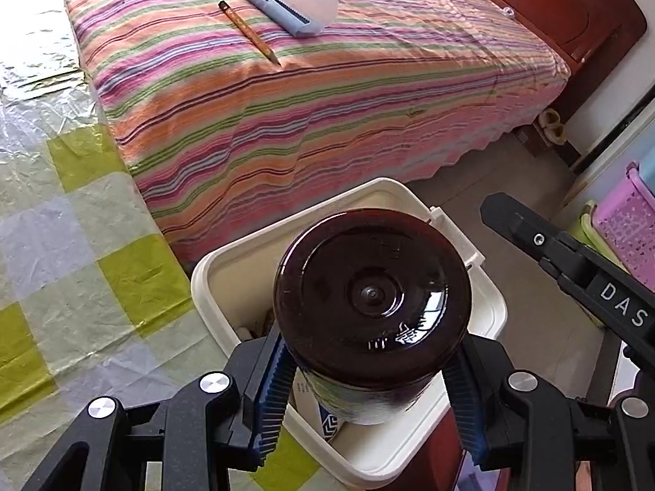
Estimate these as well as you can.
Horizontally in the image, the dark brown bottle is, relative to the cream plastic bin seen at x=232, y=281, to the right.
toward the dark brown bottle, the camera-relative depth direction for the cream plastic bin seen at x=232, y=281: closer
